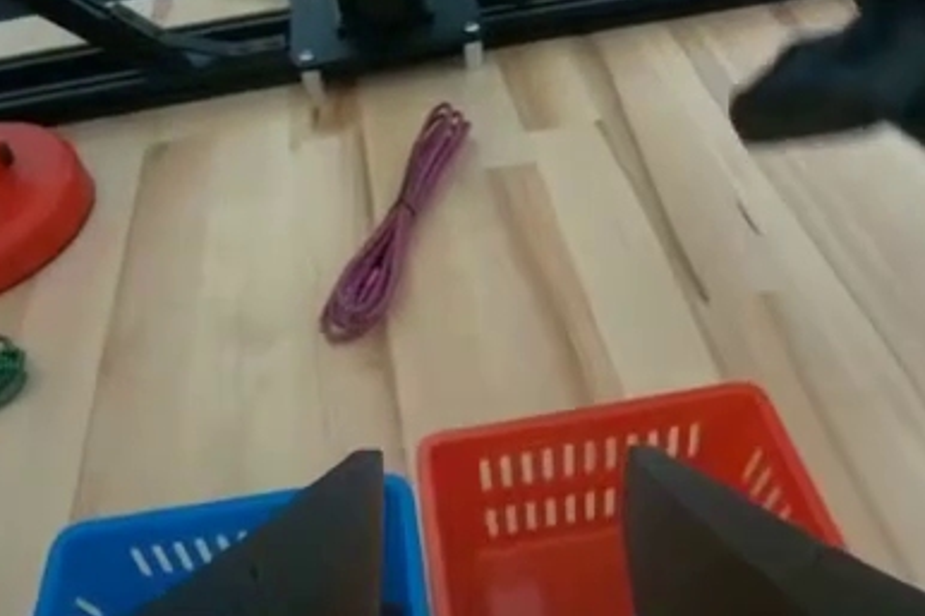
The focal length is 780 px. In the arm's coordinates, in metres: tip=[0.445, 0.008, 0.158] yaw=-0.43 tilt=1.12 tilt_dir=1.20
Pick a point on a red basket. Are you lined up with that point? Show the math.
Red basket: at (523, 475)
Where the gripper would land if it went straight down: below the picture
Gap right in the picture ≈ 0.004 m
Gap up in the picture ≈ 0.088 m
Picture right, in the arm's axes = (cos(yaw), sin(yaw)) = (cos(-0.43), sin(-0.43)) = (0.909, -0.417)
Picture up, in the arm's axes = (-sin(yaw), cos(yaw)) = (0.417, 0.909)
Move = gap right × picture right + gap up × picture up = 0.004 × (0.909, -0.417) + 0.088 × (0.417, 0.909) = (0.040, 0.078) m
New position = tip + move = (0.445, 0.008) + (0.040, 0.078) = (0.485, 0.086) m
Distance to move = √(0.040² + 0.078²) = 0.088 m
Lined up (within 0.02 m)? 0.088 ≥ 0.02, so no
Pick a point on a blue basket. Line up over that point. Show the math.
Blue basket: at (123, 557)
Where the gripper would land if it went straight down: below the picture
Gap right in the picture ≈ -0.125 m
Gap up in the picture ≈ 0.061 m
Picture right, in the arm's axes = (cos(yaw), sin(yaw)) = (cos(-0.43), sin(-0.43)) = (0.909, -0.417)
Picture up, in the arm's axes = (-sin(yaw), cos(yaw)) = (0.417, 0.909)
Move = gap right × picture right + gap up × picture up = -0.125 × (0.909, -0.417) + 0.061 × (0.417, 0.909) = (-0.088, 0.108) m
New position = tip + move = (0.445, 0.008) + (-0.088, 0.108) = (0.357, 0.116) m
Distance to move = √((-0.088)² + 0.108²) = 0.139 m
Lined up before the move (within 0.02 m)? 0.139 ≥ 0.02, so no
